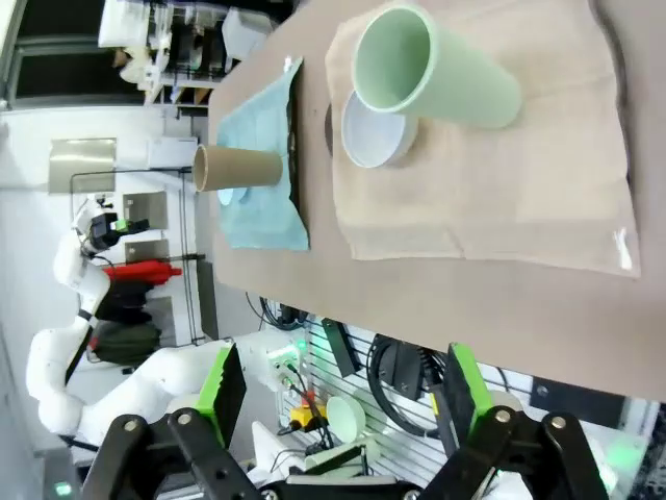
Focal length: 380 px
1. Estimate the real-world distance between point (34, 204) and point (301, 269). (Unit: cm) A rough figure will do. Format: JSON
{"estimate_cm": 385}
2. Based on this photo, what's the distance between point (133, 406) and point (608, 91)? (Unit: cm) A rough figure will do. Format: JSON
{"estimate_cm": 103}
3. Could you figure out which of point (34, 204) and point (416, 265) is farther away? Format: JSON
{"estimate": "point (34, 204)"}
4. Distance of point (160, 165) relative to point (642, 134)? (Unit: cm) A rough figure will do. Format: JSON
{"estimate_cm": 412}
